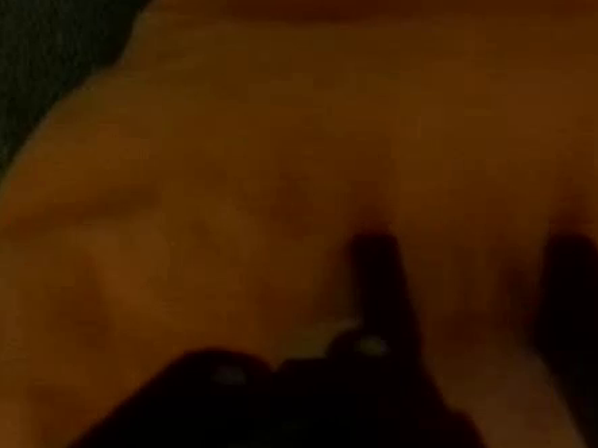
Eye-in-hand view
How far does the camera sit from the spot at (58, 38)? 11.2 inches
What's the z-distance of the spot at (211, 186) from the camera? 6.5 inches
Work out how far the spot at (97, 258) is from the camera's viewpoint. 6.6 inches
